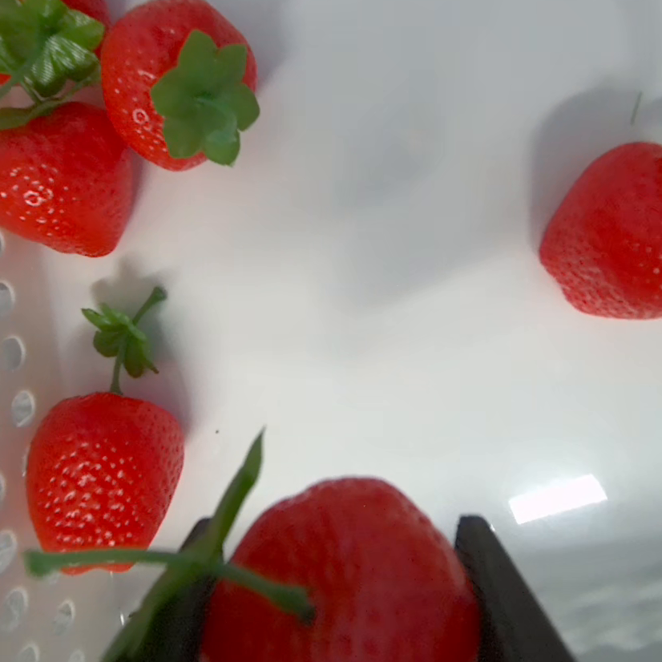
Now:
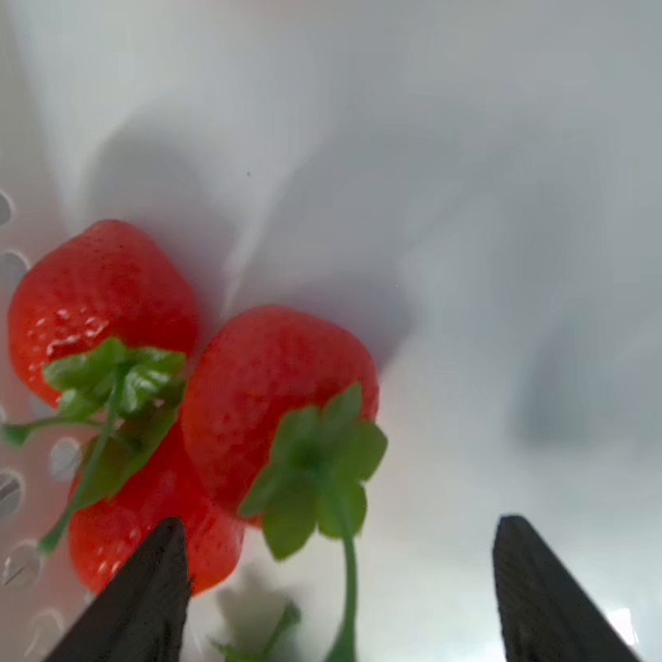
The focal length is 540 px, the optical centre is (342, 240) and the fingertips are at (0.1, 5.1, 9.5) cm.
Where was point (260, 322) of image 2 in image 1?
[171, 0]
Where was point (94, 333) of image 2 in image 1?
out of view
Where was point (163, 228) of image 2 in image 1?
out of view
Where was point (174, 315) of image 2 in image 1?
[92, 5]
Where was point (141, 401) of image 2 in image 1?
[55, 76]
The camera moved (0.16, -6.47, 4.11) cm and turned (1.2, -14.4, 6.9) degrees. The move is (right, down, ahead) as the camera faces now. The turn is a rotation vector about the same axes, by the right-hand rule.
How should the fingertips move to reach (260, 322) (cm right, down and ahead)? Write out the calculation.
Match in image 1: (171, 0)
Lens distortion: small, but non-square pixels can throw off triangulation
Depth ≈ 10.4 cm
Right of the camera = (x - centre x) · depth / focal length = (260 - 342) · 10.4 / 540 = -1.6 cm
Down from the camera = (y - centre y) · depth / focal length = (322 - 240) · 10.4 / 540 = 1.6 cm
Offset = (right, down, depth) - fingertips = (-1.6, 1.6, 10.4) - (0.1, 5.1, 9.5) = (-1.7, -3.5, 0.9) cm
Between the fingers? no
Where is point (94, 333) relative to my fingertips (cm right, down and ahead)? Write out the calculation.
Match in image 1: out of view, so can't triangulate
Depth ≈ 10.9 cm
Right of the camera ≈ -5.0 cm
Down from the camera ≈ 1.7 cm
Offset = (right, down, depth) - fingertips = (-5.0, 1.7, 10.9) - (0.1, 5.1, 9.5) = (-5.1, -3.4, 1.4) cm
Between the fingers? no
